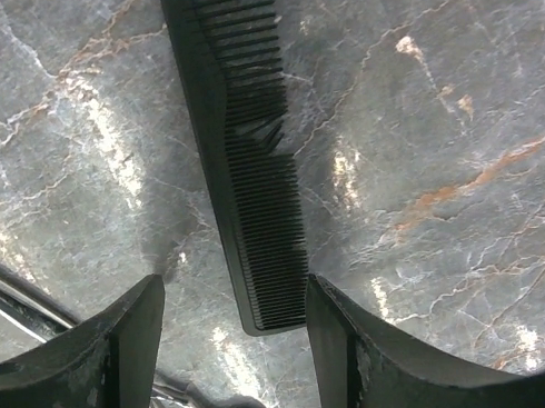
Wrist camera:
Estimate the straight-line distance from the gripper tips to the scissor blade @ (23, 317). Tell me briefly.
Answer: Measured at the fingertips, my distance to the scissor blade @ (23, 317) is 8.3 cm.
how far from the black comb are the gripper tips right now
Tell me briefly.
Answer: The Euclidean distance from the gripper fingertips to the black comb is 8.7 cm.
